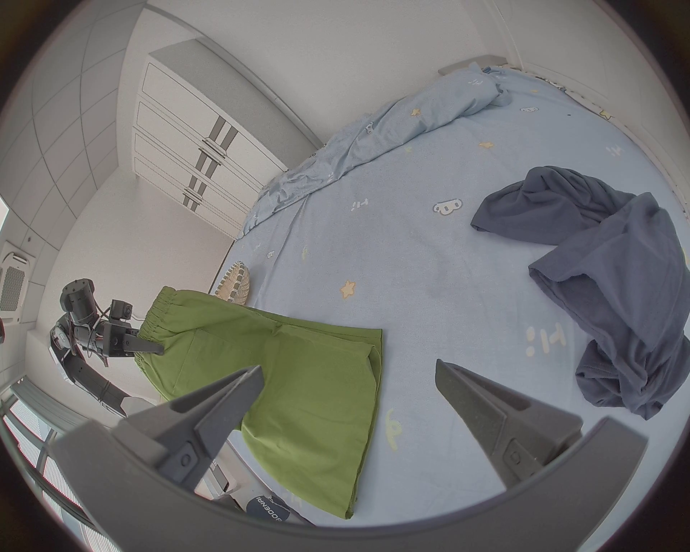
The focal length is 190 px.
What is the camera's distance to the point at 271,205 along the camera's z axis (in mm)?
918

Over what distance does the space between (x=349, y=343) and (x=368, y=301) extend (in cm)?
7.6

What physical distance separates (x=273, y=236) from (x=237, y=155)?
40.09 inches

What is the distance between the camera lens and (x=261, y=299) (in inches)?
21.55

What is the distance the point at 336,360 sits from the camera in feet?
0.90

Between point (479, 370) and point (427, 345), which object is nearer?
point (479, 370)

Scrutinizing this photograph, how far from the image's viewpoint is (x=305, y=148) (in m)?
1.40

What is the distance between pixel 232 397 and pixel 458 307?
246 mm

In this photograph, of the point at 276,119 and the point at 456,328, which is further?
the point at 276,119

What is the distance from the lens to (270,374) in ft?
1.07

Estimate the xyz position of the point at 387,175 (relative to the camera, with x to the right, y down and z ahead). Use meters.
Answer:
(0.115, -0.270, 0.455)

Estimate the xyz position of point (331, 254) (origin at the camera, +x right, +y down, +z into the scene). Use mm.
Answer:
(-29, -50, 432)

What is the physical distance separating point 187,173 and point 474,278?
2.29m

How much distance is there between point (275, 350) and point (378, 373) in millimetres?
229

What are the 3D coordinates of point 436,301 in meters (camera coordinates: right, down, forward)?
(0.125, 0.034, 0.237)

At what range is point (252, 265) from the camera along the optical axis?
752 mm

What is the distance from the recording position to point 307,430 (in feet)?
0.77

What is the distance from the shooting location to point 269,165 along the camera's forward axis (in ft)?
4.07

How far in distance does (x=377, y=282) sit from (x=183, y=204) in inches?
104.99

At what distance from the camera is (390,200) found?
0.40 meters

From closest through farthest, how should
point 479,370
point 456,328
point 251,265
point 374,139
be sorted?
point 479,370 < point 456,328 < point 374,139 < point 251,265

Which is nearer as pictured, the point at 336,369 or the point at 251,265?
the point at 336,369

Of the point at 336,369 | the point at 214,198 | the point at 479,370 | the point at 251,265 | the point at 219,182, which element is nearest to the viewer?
the point at 479,370
